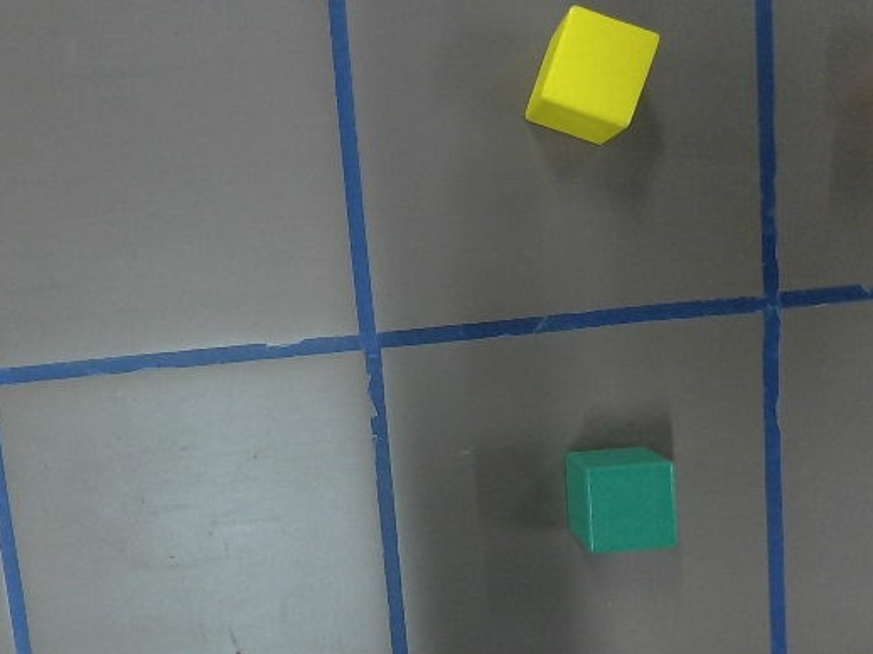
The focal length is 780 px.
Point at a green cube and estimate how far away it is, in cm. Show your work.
Position in the image: (622, 499)
Endpoints: (567, 502), (675, 497)
Size in the image = √((675 − 567)² + (502 − 497)²) = 108 px
Actual size ≈ 6.1 cm
Distance = focal length × actual size / size in the image = 780 × 6.1 / 108 = 44.1 cm
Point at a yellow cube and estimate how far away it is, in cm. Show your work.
Position in the image: (590, 75)
Endpoints: (543, 60), (642, 94)
Size in the image = √((642 − 543)² + (94 − 60)²) = 105 px
Actual size ≈ 5.5 cm
Distance = focal length × actual size / size in the image = 780 × 5.5 / 105 = 40.9 cm
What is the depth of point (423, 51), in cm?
45.1
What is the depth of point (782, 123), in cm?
45.4
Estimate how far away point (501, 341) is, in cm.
47.2
